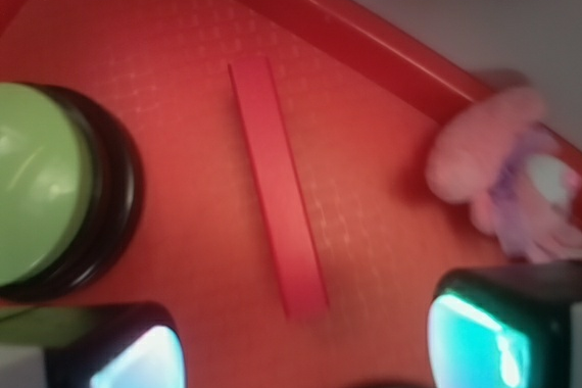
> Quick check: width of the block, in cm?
1.3
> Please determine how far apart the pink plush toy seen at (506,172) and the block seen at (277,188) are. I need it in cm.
8.7
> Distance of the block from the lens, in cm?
11.1
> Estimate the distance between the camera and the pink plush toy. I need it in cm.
12.5
